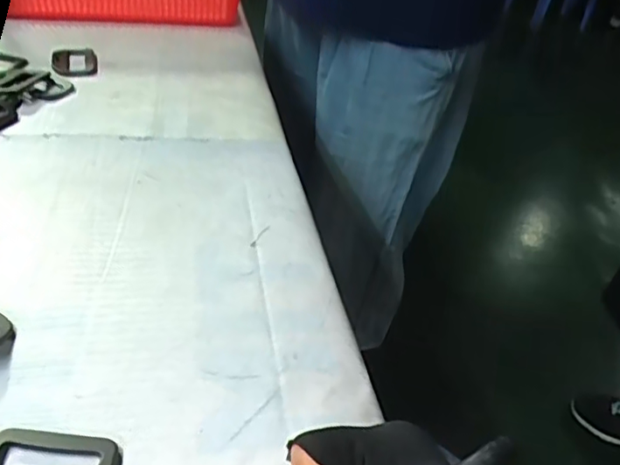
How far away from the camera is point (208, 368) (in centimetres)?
32.7

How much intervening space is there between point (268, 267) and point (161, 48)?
36.6cm

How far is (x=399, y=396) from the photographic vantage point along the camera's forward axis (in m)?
1.876

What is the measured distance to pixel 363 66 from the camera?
0.742 metres

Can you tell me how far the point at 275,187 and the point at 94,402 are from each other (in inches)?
8.72

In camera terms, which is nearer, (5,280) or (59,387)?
(59,387)

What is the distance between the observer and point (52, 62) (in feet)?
1.956

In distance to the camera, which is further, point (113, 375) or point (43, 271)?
point (43, 271)

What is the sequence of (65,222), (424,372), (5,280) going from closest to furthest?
1. (5,280)
2. (65,222)
3. (424,372)

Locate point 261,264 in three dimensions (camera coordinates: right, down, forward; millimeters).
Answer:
(-33, 21, 400)

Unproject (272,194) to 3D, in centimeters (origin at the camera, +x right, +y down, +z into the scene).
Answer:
(-2.9, -2.9, 46.1)

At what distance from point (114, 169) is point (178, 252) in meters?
0.116

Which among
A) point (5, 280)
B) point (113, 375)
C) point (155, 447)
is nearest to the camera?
point (155, 447)

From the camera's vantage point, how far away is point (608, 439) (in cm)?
125.3

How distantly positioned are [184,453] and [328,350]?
10.1cm

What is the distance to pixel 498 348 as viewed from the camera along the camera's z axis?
178.6cm

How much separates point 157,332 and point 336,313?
4.32 inches

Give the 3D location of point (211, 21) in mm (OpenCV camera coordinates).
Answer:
(-119, -254, 713)

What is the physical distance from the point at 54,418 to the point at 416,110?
2.107ft

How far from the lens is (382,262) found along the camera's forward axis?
1.066m

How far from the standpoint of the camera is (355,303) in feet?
3.837

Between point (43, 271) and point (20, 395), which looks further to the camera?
point (43, 271)

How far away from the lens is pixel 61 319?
347 mm
